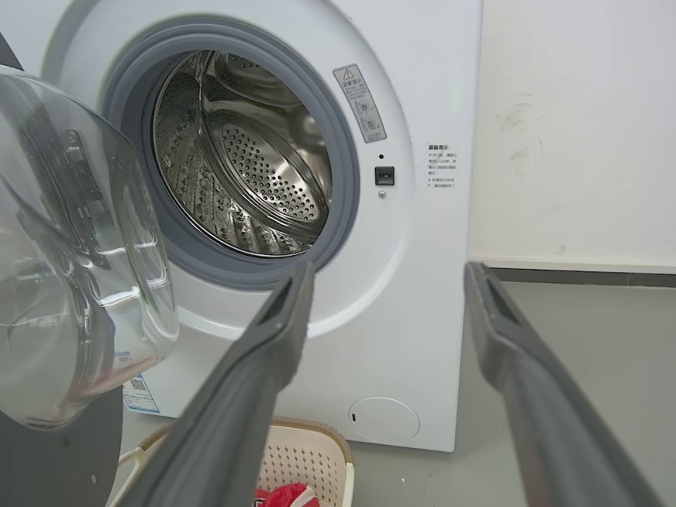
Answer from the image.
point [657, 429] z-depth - 60.4 cm
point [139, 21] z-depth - 43.4 cm
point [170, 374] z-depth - 67.4 cm
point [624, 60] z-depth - 75.3 cm
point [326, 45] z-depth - 39.2 cm
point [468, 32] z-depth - 33.5 cm
